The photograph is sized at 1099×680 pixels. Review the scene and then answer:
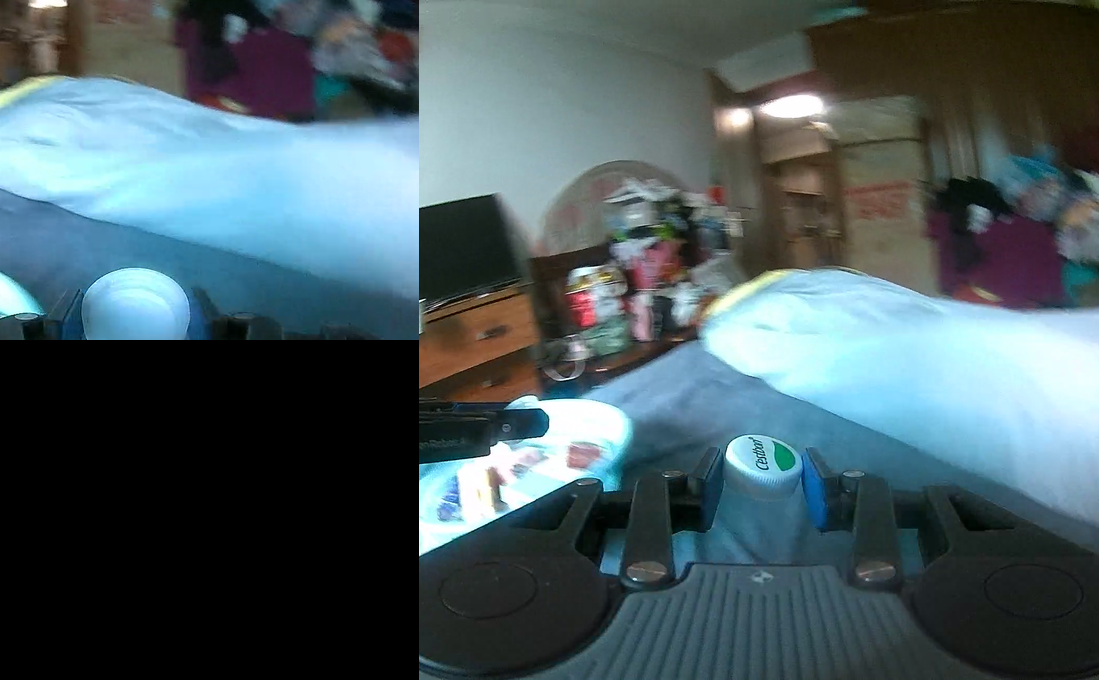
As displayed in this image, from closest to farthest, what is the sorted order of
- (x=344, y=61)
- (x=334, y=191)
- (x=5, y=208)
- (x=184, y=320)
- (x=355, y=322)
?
1. (x=184, y=320)
2. (x=355, y=322)
3. (x=334, y=191)
4. (x=5, y=208)
5. (x=344, y=61)

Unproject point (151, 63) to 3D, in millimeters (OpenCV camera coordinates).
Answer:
(-226, -428, 1655)

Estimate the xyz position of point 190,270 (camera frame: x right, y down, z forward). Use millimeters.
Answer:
(-24, 134, 554)

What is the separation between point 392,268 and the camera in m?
0.55

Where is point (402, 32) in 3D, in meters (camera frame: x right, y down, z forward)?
(0.775, -0.538, 1.487)

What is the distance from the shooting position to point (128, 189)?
2.198 ft

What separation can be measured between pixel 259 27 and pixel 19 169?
121.7 cm

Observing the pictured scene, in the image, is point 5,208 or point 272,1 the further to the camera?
point 272,1

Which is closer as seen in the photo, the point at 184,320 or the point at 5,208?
the point at 184,320

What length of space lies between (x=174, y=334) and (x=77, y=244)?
51.7 cm

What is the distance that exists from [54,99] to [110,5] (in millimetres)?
887

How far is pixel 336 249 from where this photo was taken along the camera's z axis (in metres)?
0.58

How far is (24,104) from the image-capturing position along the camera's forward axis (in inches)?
35.64

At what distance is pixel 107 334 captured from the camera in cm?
11.4

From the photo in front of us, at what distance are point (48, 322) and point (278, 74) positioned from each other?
166.3cm

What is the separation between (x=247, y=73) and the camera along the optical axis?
5.439ft

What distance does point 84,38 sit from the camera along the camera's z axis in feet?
5.41

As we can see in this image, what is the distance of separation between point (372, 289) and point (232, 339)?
51.3 centimetres

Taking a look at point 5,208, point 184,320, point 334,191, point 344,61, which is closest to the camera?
point 184,320

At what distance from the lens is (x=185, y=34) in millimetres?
1641

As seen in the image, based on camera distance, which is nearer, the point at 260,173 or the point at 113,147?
the point at 260,173

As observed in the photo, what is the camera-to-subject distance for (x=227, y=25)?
5.343 feet

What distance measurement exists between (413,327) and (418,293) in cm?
7.6
